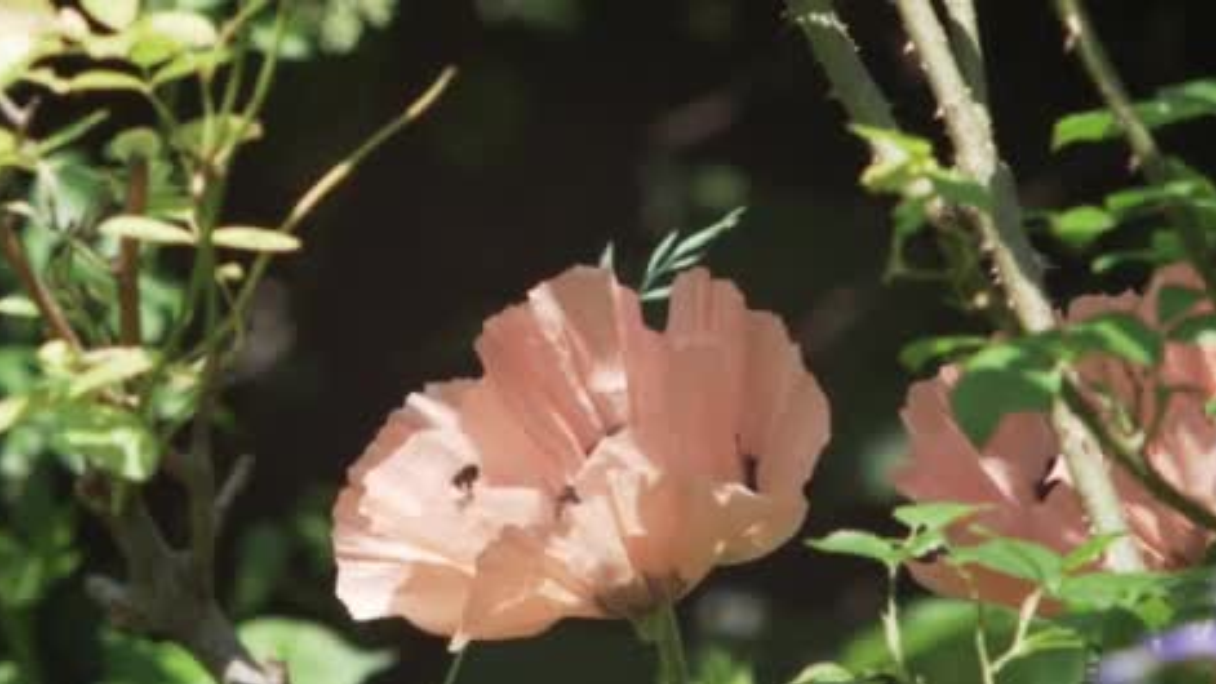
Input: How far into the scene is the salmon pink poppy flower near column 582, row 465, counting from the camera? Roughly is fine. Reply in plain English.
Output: In camera coordinates, the salmon pink poppy flower near column 582, row 465 has a depth of 1.08 meters.
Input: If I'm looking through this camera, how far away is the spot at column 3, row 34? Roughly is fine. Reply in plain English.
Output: The distance between the lens and the spot at column 3, row 34 is 1.17 meters.
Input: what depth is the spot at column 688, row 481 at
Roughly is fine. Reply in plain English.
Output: The distance between the camera and the spot at column 688, row 481 comes out to 1.05 meters.
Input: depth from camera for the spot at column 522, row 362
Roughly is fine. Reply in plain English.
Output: Relative to the camera, the spot at column 522, row 362 sits at a depth of 1.09 meters.
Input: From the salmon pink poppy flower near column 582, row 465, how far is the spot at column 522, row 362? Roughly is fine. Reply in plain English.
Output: Taking depth into account, the salmon pink poppy flower near column 582, row 465 and the spot at column 522, row 362 are 0.03 meters apart.
